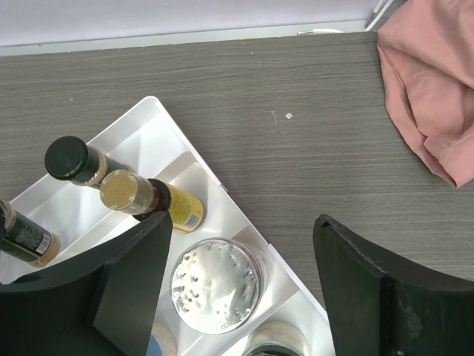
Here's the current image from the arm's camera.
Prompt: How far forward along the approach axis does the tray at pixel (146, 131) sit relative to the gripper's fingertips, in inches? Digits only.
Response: 8.5

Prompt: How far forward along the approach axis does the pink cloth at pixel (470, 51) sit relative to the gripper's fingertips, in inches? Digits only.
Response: 7.7

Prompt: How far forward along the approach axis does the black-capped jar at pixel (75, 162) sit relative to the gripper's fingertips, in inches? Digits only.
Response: 4.3

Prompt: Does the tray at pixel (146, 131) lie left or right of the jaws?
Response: left

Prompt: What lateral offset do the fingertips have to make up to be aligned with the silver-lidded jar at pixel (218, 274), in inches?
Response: 0.6 left

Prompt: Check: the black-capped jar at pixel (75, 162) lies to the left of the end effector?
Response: Yes.

